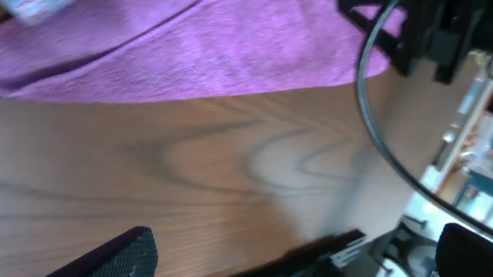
left/right shift for the fleecy cloth near column 188, row 29: Left: 6.3 cm.
the fleecy cloth near column 188, row 29 depth along approach from the jaw tips: 12.7 cm.
the fleecy cloth near column 188, row 29 up/down offset (gripper frame): Up: 4.4 cm.
